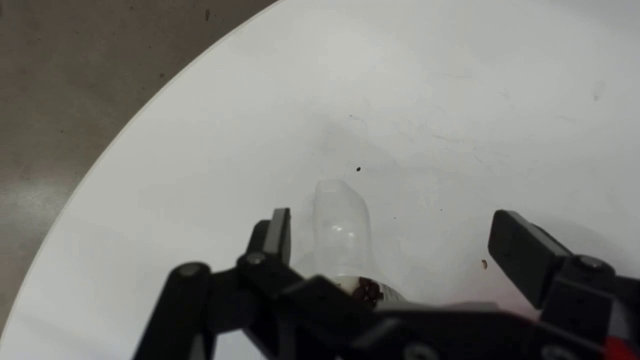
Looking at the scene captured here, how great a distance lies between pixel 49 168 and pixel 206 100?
0.951 meters

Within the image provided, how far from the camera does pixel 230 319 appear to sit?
0.111m

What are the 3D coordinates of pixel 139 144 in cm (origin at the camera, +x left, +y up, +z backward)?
(12.5, 2.5, -25.5)

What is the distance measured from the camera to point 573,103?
257 millimetres

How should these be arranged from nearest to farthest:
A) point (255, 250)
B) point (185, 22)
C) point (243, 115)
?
point (255, 250), point (243, 115), point (185, 22)

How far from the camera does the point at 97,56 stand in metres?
0.939

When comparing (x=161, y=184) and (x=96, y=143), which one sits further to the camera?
(x=96, y=143)

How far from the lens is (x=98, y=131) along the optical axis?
3.157 feet

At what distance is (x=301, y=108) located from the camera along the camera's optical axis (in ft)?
0.836

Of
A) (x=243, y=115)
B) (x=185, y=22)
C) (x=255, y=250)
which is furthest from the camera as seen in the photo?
(x=185, y=22)

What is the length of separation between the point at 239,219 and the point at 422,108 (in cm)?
15.0

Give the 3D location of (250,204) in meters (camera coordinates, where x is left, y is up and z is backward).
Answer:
(0.049, -0.017, -0.259)

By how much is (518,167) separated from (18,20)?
1191 millimetres

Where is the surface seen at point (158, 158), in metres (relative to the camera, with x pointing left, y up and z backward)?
(0.112, 0.015, -0.256)

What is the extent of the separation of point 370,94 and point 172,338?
8.20 inches

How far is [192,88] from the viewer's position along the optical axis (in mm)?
252

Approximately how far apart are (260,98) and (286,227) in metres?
0.141

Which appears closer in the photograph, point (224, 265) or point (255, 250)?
point (255, 250)

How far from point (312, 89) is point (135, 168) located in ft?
0.443

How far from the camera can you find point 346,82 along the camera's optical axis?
254 millimetres

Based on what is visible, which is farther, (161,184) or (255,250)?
(161,184)

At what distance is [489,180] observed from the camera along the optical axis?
0.260 meters

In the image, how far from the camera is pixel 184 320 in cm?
8.8
